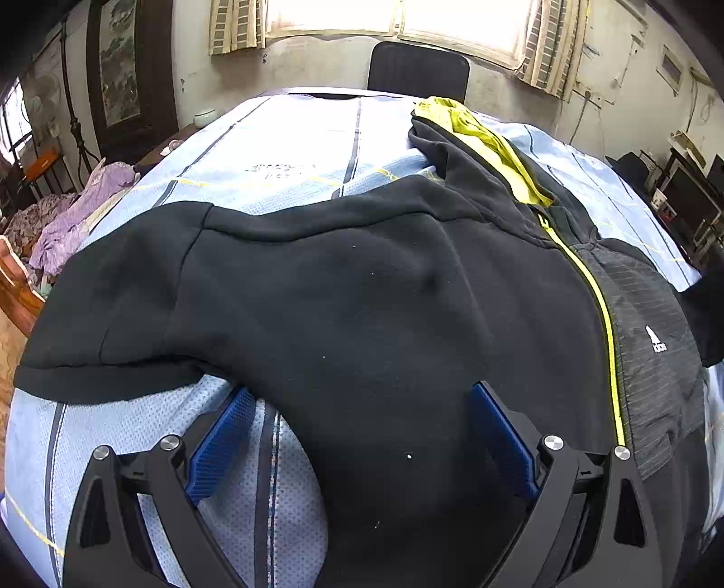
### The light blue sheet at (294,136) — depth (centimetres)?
26.6cm

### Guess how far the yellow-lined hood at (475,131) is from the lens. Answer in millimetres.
275mm

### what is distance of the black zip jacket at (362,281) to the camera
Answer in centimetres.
13.9cm

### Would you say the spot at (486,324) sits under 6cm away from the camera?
No

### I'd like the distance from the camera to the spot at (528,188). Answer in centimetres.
23.2cm

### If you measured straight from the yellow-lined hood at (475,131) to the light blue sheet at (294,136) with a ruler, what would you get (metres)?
0.219m

